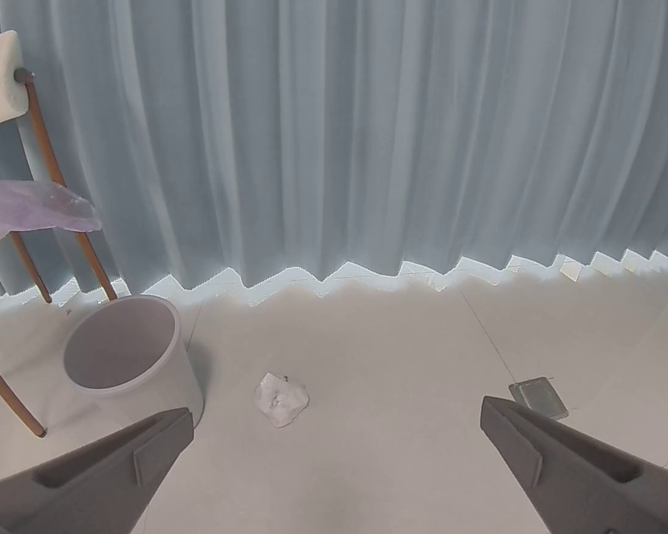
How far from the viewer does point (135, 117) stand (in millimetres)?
609

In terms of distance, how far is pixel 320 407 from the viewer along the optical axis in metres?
0.62

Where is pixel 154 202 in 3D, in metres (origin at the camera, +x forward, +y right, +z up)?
(0.733, -0.462, 0.162)

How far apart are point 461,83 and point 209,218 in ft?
2.48

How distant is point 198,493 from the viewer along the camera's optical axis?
1.536ft

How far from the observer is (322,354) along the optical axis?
0.74 metres

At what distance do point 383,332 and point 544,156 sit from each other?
67.3 cm

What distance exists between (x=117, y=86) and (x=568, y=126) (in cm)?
120.3

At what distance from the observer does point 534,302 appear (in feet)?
2.77

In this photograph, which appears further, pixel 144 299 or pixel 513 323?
pixel 513 323

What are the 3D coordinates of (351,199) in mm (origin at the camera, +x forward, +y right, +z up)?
(862, 49, 189)

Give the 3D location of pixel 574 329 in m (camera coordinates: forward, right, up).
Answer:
(0.745, 0.677, -0.181)

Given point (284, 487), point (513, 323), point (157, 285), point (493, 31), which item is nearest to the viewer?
point (284, 487)

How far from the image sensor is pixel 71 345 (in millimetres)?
453

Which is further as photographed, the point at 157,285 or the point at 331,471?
the point at 157,285

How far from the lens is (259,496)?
0.47m

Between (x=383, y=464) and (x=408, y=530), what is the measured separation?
0.13m

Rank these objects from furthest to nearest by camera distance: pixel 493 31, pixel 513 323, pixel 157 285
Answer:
pixel 157 285 > pixel 513 323 > pixel 493 31

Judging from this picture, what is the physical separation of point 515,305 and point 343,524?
72.7 centimetres

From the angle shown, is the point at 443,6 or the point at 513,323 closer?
the point at 443,6

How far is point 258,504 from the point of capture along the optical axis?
18.16 inches

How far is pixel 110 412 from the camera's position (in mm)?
435

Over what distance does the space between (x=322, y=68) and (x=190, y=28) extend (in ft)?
1.11
